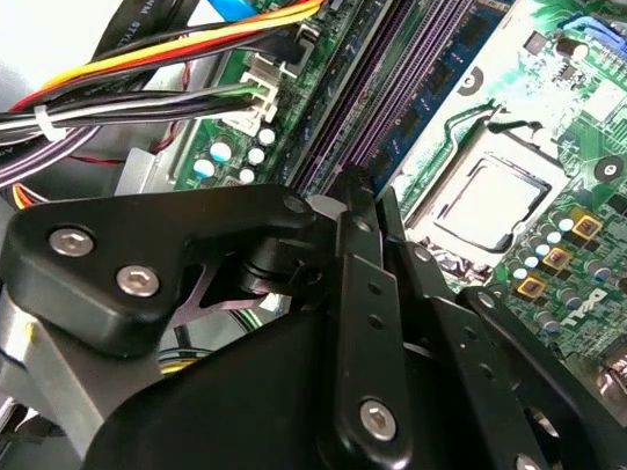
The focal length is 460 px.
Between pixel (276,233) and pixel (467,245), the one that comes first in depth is pixel (276,233).
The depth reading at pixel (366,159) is seventeen centimetres.
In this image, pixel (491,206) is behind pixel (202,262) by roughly nine centimetres.
